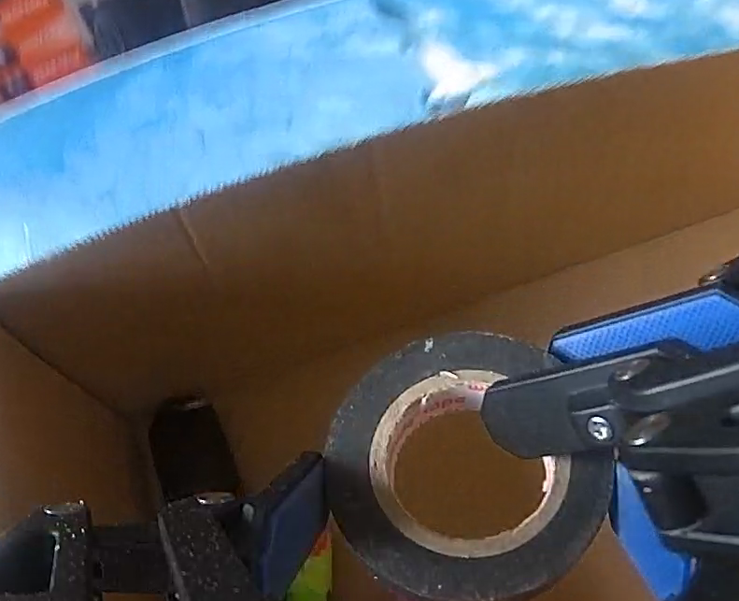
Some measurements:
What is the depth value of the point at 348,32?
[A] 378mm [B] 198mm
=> A
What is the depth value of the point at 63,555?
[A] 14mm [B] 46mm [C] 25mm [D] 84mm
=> D
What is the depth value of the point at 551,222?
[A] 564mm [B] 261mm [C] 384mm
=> B
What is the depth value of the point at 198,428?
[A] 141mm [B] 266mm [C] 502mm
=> B
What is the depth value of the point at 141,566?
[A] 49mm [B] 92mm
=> B
